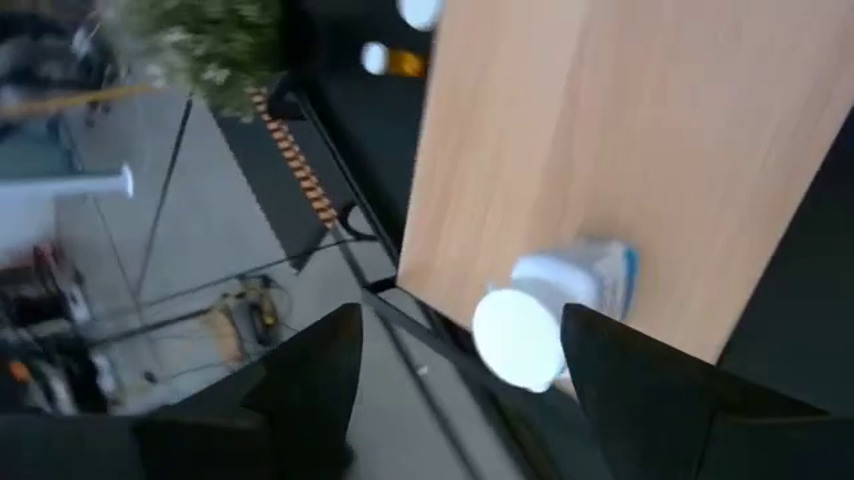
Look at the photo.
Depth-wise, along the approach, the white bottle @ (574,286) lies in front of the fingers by 49 mm.
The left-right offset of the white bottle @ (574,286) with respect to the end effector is 43 mm to the right.
